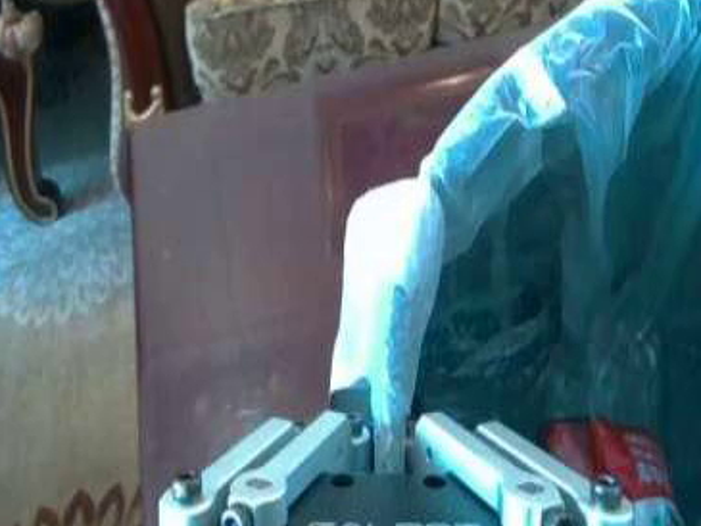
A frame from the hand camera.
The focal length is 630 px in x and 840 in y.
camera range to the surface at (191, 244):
73.0 centimetres
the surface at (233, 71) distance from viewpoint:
122.5 centimetres
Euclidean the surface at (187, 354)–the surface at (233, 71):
68.9 centimetres
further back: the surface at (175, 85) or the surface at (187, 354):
the surface at (175, 85)
